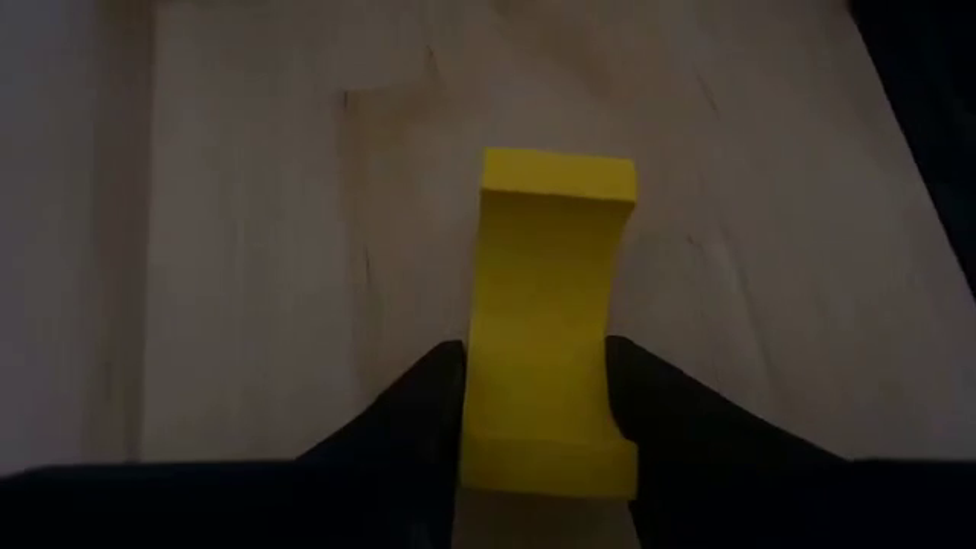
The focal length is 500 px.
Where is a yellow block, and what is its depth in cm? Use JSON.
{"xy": [543, 444], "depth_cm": 8.0}
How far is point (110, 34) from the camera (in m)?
0.111
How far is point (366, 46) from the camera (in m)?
0.112
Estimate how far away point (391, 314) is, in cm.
9.5
